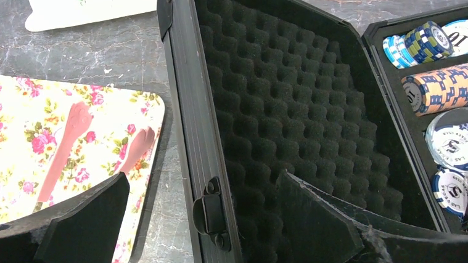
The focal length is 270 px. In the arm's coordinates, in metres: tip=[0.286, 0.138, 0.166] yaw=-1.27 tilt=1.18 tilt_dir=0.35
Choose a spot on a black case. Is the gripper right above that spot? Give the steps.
Black case: at (218, 257)
Going straight down, the gripper lands at: (202, 178)
Error right in the image ≈ 0.010 m
Error up in the image ≈ -0.039 m
Image right, in the arm's axes = (cos(yaw), sin(yaw)) = (cos(-1.27), sin(-1.27)) = (0.296, -0.955)
Image up, in the arm's axes = (-sin(yaw), cos(yaw)) = (0.955, 0.296)
Move = error right × image right + error up × image up = 0.010 × (0.296, -0.955) + (-0.039) × (0.955, 0.296) = (-0.034, -0.021) m
New position = tip + move = (0.286, 0.138) + (-0.034, -0.021) = (0.252, 0.117) m
Length of the move = √((-0.034)² + (-0.021)²) = 0.040 m
Lined up (within 0.02 m)? 0.040 ≥ 0.02, so no
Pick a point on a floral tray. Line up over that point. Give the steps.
Floral tray: at (9, 129)
Going straight down, the gripper lands at: (202, 178)
Error right in the image ≈ -0.284 m
Error up in the image ≈ 0.103 m
Image right, in the arm's axes = (cos(yaw), sin(yaw)) = (cos(-1.27), sin(-1.27)) = (0.296, -0.955)
Image up, in the arm's axes = (-sin(yaw), cos(yaw)) = (0.955, 0.296)
Move = error right × image right + error up × image up = -0.284 × (0.296, -0.955) + 0.103 × (0.955, 0.296) = (0.014, 0.302) m
New position = tip + move = (0.286, 0.138) + (0.014, 0.302) = (0.300, 0.440) m
Length of the move = √(0.014² + 0.302²) = 0.302 m
Lined up to begin with (within 0.02 m)? 0.302 ≥ 0.02, so no
